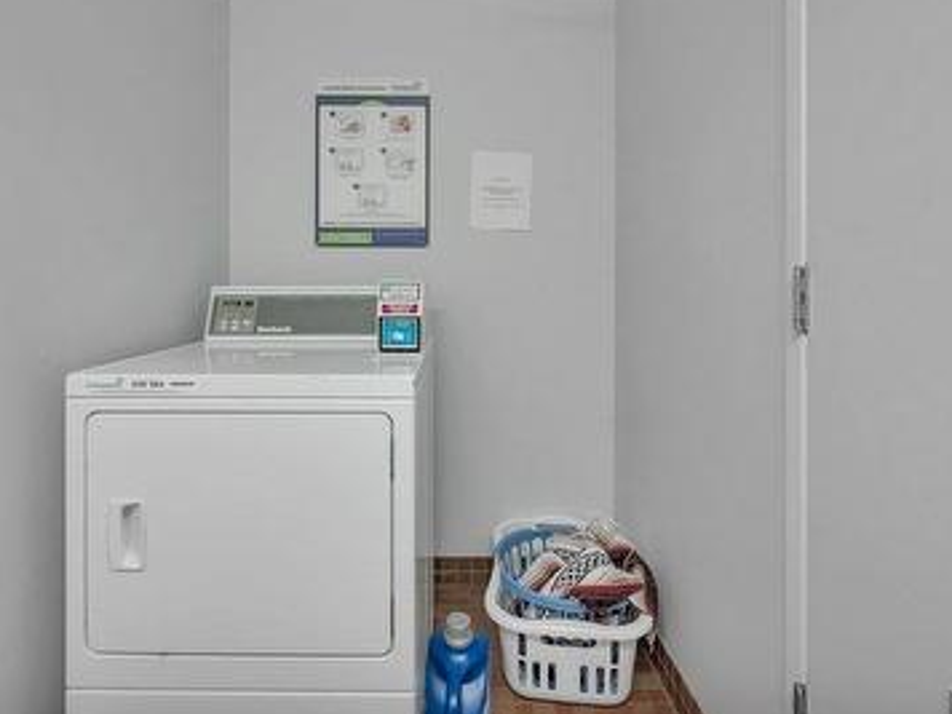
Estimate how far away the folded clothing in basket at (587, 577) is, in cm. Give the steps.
Edge pixels: (519, 579), (651, 579)
Physical span ≈ 37.7 cm
Apparent span = 651 − 519 = 132 px
Focal length ≈ 610 px
Depth = focal length × physical span / apparent span = 610 × 37.7 / 132 = 174.2 cm
